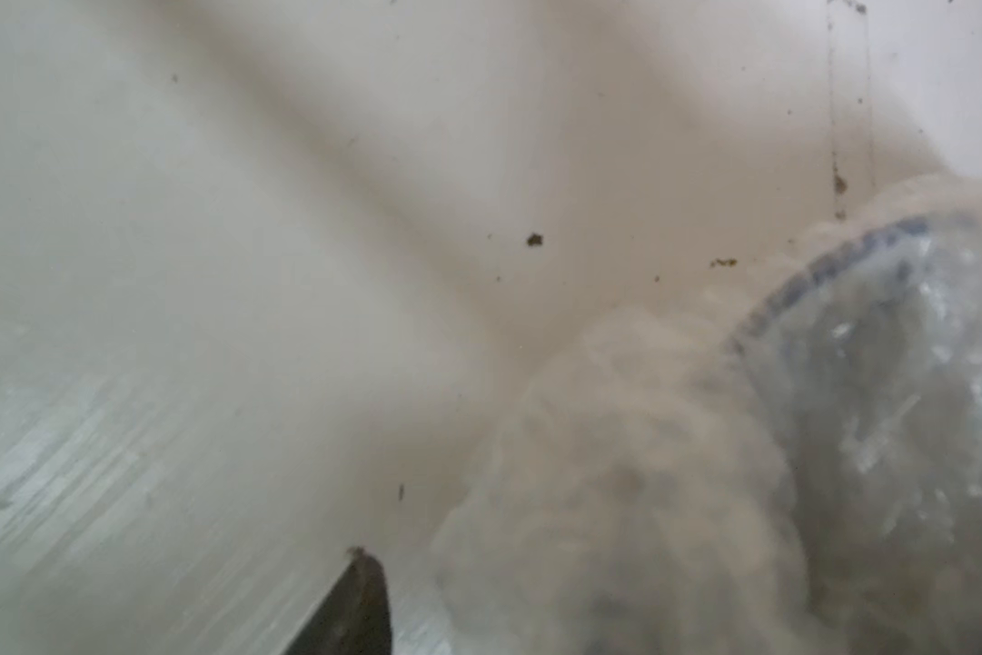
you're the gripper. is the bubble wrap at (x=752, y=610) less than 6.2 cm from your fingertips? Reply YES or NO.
YES.

